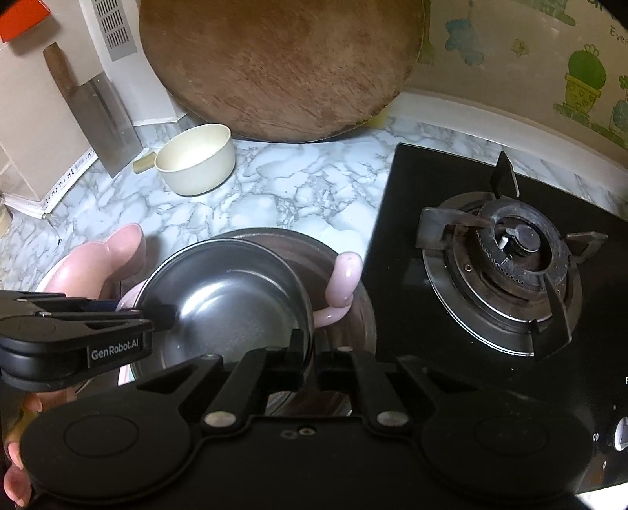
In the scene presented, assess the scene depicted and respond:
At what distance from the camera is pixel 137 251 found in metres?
0.25

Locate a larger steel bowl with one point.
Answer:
[353,314]

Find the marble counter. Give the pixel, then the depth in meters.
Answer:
(294,184), 0.359 meters

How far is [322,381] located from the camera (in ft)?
0.32

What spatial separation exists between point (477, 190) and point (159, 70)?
0.48 m

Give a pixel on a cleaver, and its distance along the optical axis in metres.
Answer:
(102, 114), 0.373 metres

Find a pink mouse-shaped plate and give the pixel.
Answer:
(106, 263)

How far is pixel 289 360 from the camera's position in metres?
0.10

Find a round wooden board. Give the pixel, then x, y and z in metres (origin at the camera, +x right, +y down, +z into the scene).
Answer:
(279, 67), at (-0.036, -0.251, 0.305)

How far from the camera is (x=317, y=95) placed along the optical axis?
0.33 m

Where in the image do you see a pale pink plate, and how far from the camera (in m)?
(342, 283), 0.156 m

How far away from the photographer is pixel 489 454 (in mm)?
39

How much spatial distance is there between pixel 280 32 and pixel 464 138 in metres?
0.32

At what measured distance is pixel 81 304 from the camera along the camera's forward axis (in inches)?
5.94

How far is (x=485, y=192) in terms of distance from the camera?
309mm

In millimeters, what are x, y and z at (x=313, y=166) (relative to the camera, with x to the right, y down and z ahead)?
(8, -134, 376)

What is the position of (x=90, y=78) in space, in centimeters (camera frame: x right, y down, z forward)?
(-38.2, -33.2, 32.4)

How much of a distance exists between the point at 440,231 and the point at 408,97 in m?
0.29

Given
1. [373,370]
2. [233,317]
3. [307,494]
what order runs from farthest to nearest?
[233,317] > [373,370] > [307,494]

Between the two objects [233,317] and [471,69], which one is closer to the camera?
[233,317]

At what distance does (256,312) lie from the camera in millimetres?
181

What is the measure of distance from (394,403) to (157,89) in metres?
0.53

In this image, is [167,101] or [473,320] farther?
[167,101]
